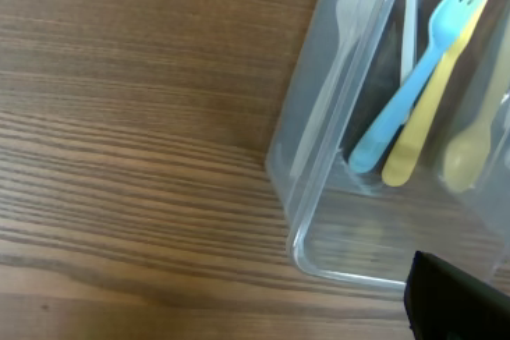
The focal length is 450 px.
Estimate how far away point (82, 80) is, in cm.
30.3
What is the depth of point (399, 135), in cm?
33.6
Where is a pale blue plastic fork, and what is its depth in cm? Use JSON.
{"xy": [453, 11], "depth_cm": 31.2}
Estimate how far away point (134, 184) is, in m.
0.331
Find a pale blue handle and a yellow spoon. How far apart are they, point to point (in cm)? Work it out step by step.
Pale blue handle: at (374, 144), depth ≈ 33.4 cm
Yellow spoon: at (466, 155), depth ≈ 35.0 cm
Difference across the image ≈ 7.9 cm
Depth difference = 35.0 - 33.4 = 1.6 cm
Distance = √(difference across the image² + depth difference²) = √(7.9² + 1.6²) = 8.1 cm
